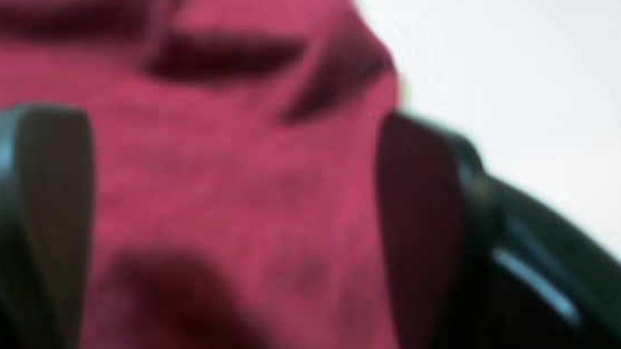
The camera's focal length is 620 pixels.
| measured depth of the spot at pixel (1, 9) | 14.9 centimeters |
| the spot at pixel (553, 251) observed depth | 7.7 centimeters |
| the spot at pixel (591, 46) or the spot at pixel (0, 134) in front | the spot at pixel (0, 134) |
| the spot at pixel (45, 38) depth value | 15.0 centimeters |
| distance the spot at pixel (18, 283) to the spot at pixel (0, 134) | 2.0 centimeters |
